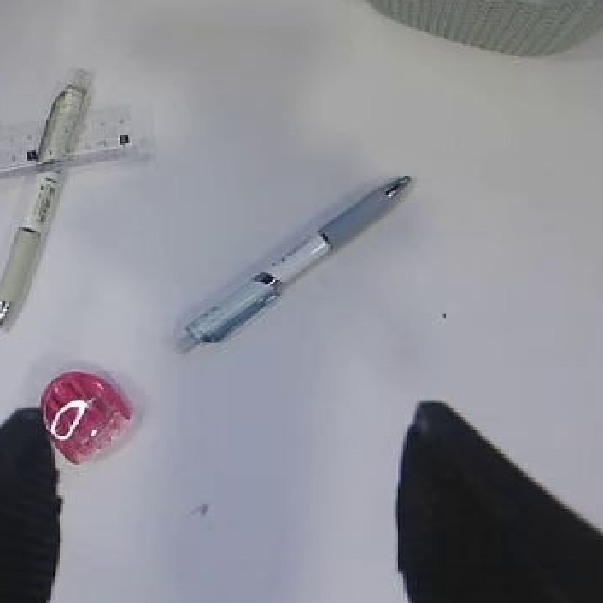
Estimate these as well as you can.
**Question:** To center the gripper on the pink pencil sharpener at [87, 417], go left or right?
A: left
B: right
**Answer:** A

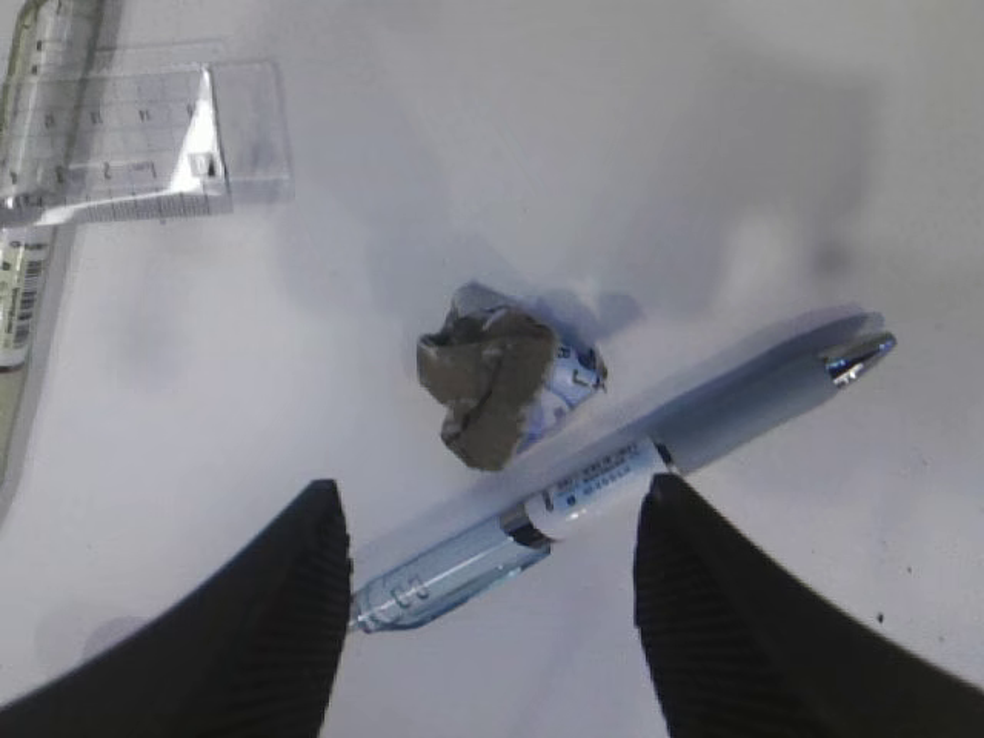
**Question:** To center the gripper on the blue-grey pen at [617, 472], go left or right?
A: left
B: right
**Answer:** B

